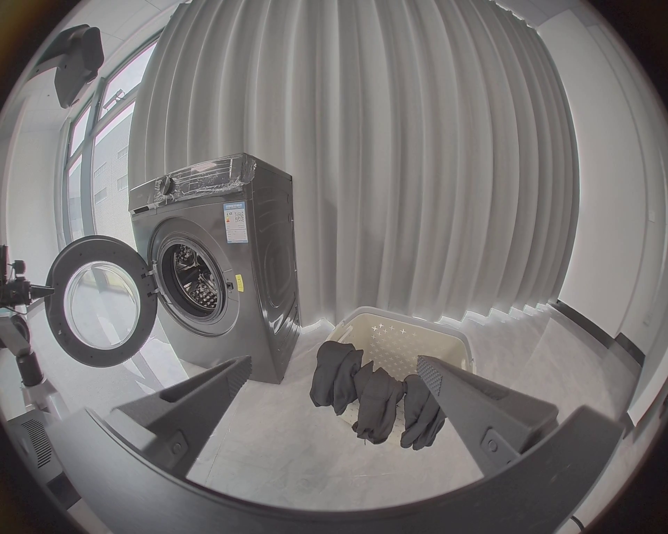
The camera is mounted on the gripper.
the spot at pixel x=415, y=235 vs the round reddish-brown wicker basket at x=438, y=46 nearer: not found
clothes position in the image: x=375, y=397
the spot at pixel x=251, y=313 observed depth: 0.532 metres
